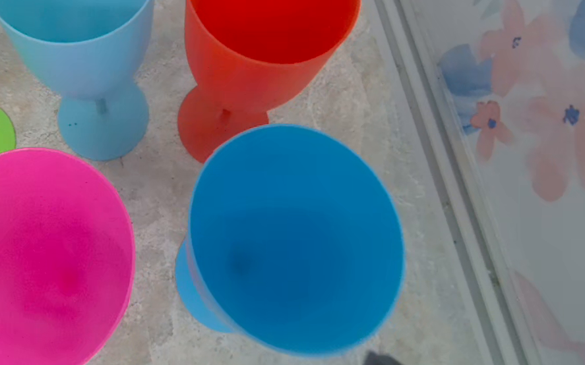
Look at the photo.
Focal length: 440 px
> how far away is pixel (162, 221) from the camera in this shot
[m]
0.333 m
> Depth of pixel (451, 338) from the viewer, in m?
0.377 m
> At what distance from the camera does pixel (76, 184) appear, in m?
0.180 m
> Tell me the distance from the viewpoint to pixel (510, 363). [m]
0.418 m
> I'd like to know how much farther pixel (482, 284) is than pixel (239, 97) from where the camera is. [m]
0.186 m
> At what distance from the camera does pixel (165, 269) appear, in m?
0.325 m
> In the actual world, pixel (76, 184) is how far from pixel (162, 221), in m?
0.156 m
